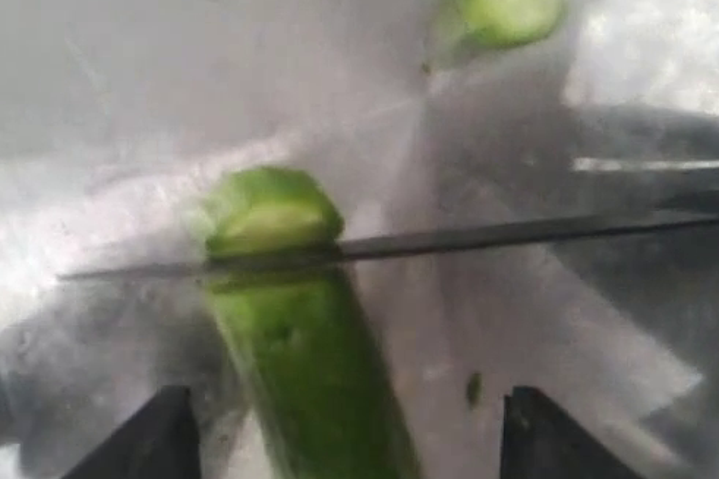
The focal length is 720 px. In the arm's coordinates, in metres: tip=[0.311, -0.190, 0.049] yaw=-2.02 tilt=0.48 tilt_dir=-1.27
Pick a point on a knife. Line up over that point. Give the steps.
Knife: pixel (462, 240)
Going straight down, the gripper lands at: (344, 432)
Gap right in the image: about 0.034 m
Gap up in the image: about 0.032 m
Image right, in the arm's axes = (cos(yaw), sin(yaw)) = (cos(-2.02), sin(-2.02)) = (-0.434, -0.901)
Image up, in the arm's axes = (-sin(yaw), cos(yaw)) = (0.901, -0.434)
Move = gap right * image right + gap up * image up = 0.034 * (-0.434, -0.901) + 0.032 * (0.901, -0.434) = (0.014, -0.045) m
New position = tip + move = (0.311, -0.190) + (0.014, -0.045) = (0.325, -0.235) m
Length of the move = sqrt(0.014^2 + (-0.045)^2) = 0.047 m
Already lined up (within 0.02 m)? 0.047 >= 0.02, so no
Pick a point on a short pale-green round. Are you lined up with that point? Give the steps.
Short pale-green round: pixel (265, 210)
Going straight down, the gripper lands at: (344, 432)
Gap right in the image: about -0.011 m
Gap up in the image: about 0.038 m
Image right, in the arm's axes = (cos(yaw), sin(yaw)) = (cos(-2.02), sin(-2.02)) = (-0.434, -0.901)
Image up, in the arm's axes = (-sin(yaw), cos(yaw)) = (0.901, -0.434)
Move = gap right * image right + gap up * image up = -0.011 * (-0.434, -0.901) + 0.038 * (0.901, -0.434) = (0.039, -0.007) m
New position = tip + move = (0.311, -0.190) + (0.039, -0.007) = (0.350, -0.197) m
Length of the move = sqrt(0.039^2 + (-0.007)^2) = 0.040 m
Lined up (within 0.02 m)? 0.040 >= 0.02, so no
